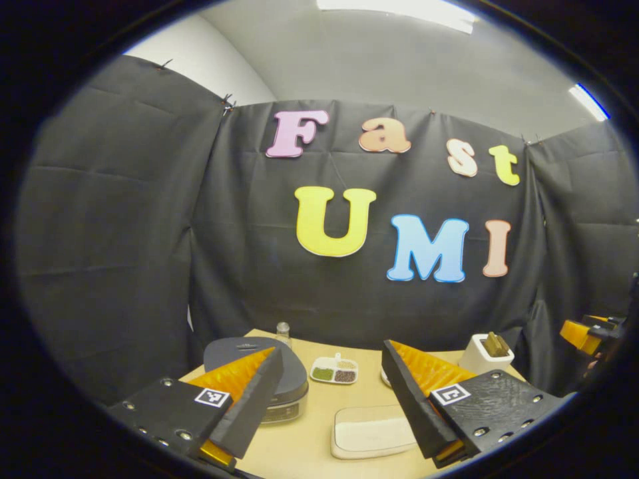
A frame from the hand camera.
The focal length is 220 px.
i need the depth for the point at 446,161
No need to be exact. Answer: ~33in.
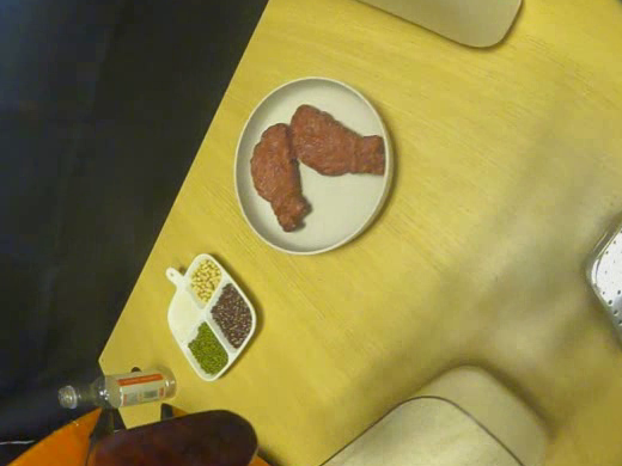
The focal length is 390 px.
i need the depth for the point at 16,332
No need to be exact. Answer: ~21in.
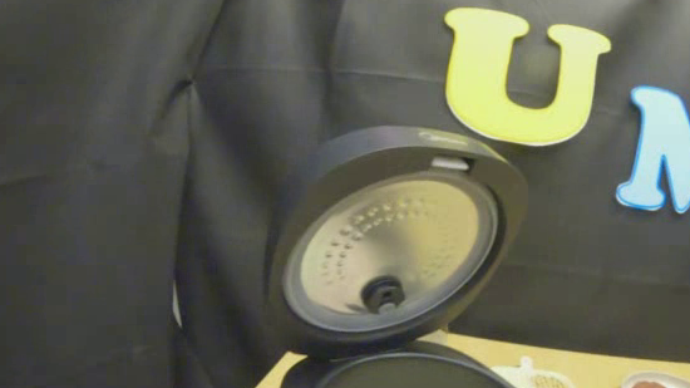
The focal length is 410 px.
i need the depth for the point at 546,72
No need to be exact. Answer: ~29in.
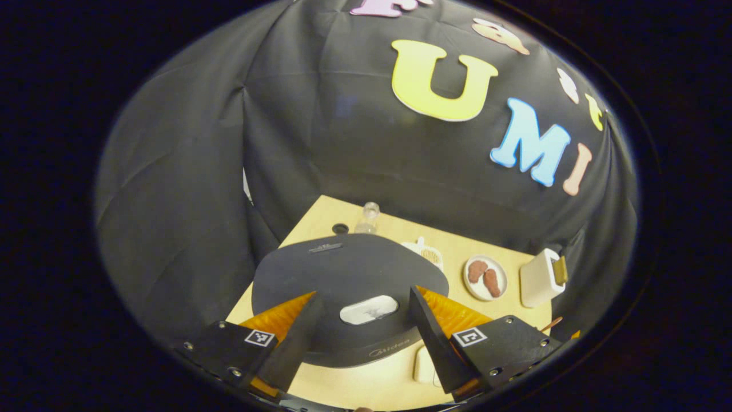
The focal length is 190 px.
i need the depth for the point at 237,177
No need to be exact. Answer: ~24in.
